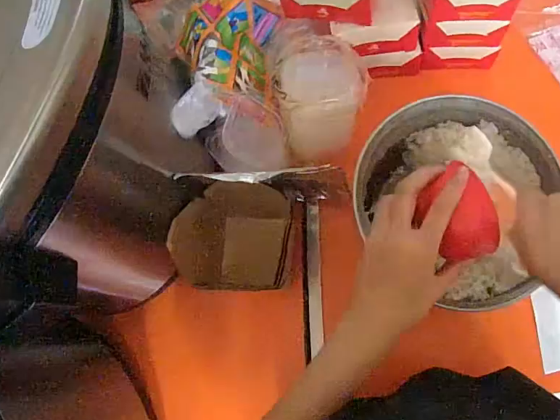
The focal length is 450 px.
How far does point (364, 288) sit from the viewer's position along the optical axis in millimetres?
353

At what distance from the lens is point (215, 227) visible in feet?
1.94

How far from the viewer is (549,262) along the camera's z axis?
269 mm

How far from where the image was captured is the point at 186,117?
471 mm

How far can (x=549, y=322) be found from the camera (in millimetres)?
497

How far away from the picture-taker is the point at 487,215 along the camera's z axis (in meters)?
0.34
